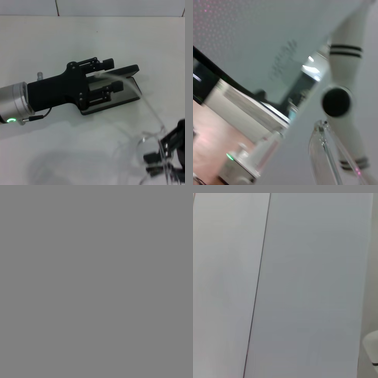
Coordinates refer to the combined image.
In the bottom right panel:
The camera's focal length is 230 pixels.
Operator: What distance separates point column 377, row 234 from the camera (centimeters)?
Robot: 182.1 cm
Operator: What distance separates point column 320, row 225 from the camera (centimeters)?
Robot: 88.8 cm
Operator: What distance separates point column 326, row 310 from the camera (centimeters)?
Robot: 82.8 cm
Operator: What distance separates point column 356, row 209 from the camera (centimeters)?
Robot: 86.9 cm
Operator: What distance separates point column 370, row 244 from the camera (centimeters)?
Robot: 182.0 cm
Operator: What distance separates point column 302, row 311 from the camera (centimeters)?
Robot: 84.6 cm
